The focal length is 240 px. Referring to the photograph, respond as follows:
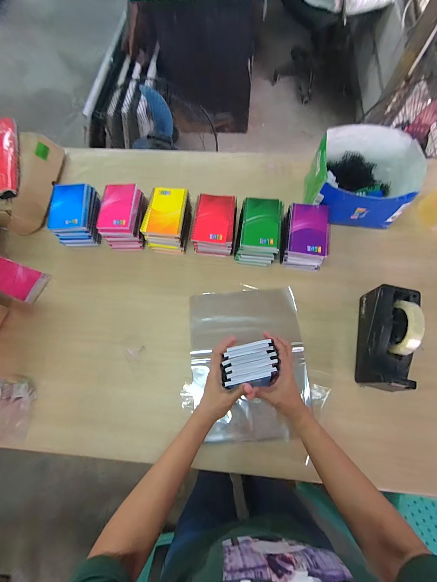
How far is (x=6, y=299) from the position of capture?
2.109 ft

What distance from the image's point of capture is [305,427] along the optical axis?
0.424 m

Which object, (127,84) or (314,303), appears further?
(127,84)

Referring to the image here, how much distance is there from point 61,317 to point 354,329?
0.752 metres

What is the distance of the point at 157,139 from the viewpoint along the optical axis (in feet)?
3.090

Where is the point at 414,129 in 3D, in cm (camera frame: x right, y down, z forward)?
(72.8, -60.1, 89.3)

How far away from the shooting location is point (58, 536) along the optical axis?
1.343 metres

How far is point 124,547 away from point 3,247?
794 mm

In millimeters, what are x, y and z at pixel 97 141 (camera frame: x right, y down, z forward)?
(-982, -1218, 1957)

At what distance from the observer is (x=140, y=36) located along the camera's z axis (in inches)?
69.82

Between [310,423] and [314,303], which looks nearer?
[310,423]

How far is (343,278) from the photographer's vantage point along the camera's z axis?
65.6 centimetres

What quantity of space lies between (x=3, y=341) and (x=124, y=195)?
486mm

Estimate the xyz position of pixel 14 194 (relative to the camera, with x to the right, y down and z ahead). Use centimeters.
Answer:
(-57.5, -27.4, 67.9)

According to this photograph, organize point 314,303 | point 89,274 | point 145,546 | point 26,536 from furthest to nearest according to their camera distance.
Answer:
point 26,536 → point 89,274 → point 314,303 → point 145,546

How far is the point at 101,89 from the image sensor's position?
6.393 ft

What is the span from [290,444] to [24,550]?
1967 mm

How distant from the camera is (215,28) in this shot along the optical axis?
1.624 m

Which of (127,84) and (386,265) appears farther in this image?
(127,84)

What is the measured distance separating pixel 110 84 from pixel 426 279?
2.747 m

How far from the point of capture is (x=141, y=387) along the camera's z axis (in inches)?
22.73

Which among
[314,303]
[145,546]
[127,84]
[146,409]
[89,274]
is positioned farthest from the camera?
[127,84]

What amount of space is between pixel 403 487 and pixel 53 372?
2.792ft
